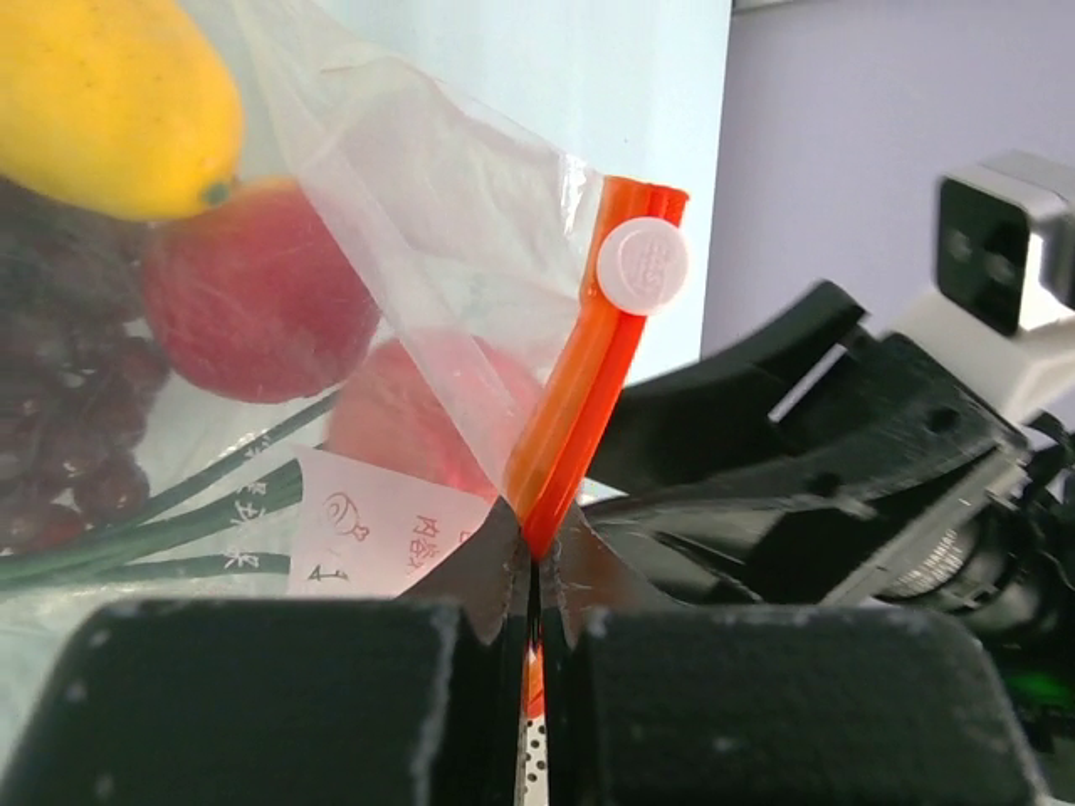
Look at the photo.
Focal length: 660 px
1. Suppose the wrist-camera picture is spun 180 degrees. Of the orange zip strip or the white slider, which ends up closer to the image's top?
The orange zip strip
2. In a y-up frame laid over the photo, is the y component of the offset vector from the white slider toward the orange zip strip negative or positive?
Negative
